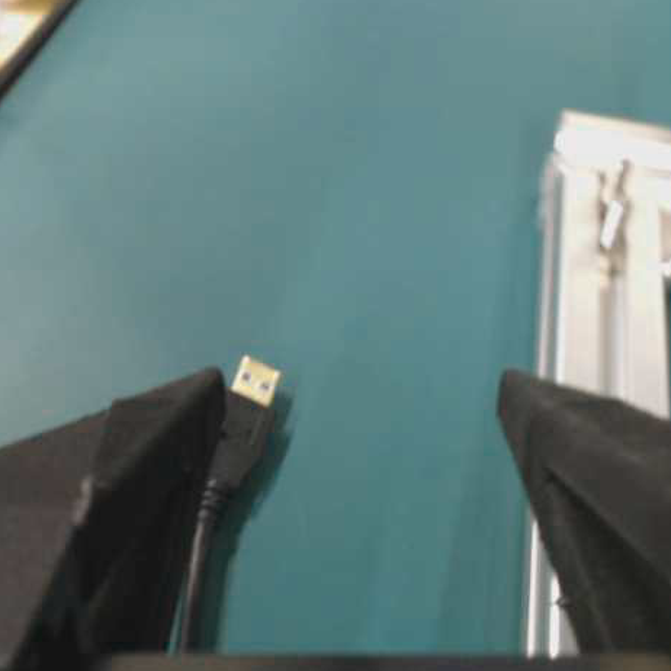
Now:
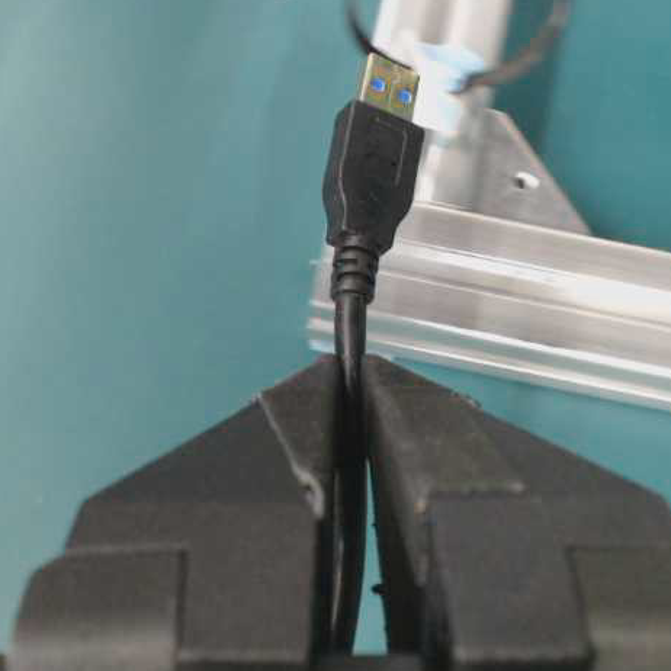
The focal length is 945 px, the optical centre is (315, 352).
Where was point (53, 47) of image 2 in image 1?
out of view
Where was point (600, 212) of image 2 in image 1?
out of view
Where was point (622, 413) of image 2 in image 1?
out of view
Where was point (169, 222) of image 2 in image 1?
out of view
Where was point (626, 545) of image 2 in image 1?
on the gripper
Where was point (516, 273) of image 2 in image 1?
out of view
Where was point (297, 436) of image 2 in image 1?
on the gripper
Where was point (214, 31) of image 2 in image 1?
out of view
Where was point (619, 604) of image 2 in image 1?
on the gripper
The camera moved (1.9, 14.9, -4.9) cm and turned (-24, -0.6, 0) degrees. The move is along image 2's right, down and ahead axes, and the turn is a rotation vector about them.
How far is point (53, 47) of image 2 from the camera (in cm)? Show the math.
In image 1: out of view, so can't triangulate
Depth by eye: about 25.8 cm
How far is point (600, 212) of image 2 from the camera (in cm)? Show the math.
In image 1: out of view, so can't triangulate
Depth by eye: about 25.2 cm
